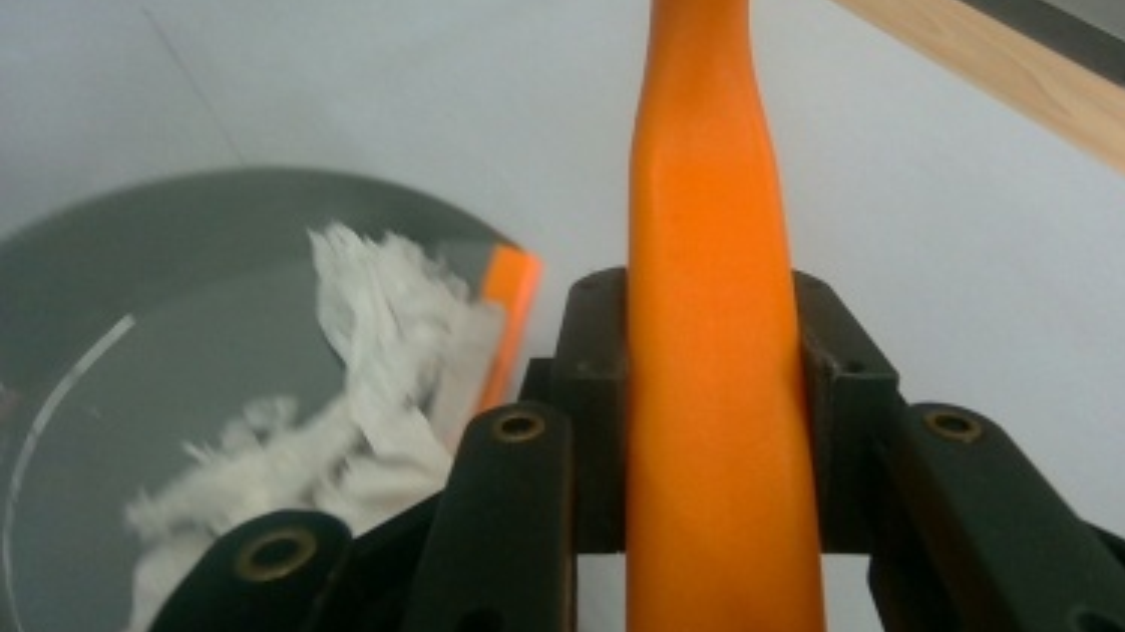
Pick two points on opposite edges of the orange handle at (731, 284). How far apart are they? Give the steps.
Real span ≈ 2.2 cm
Endpoints: (630, 288), (790, 283)
Span in pixels = sqrt((790 - 630)^2 + (288 - 283)^2) = 160 px
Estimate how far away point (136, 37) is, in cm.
30.9
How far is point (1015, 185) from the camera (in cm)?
27.7
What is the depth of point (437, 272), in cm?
23.9
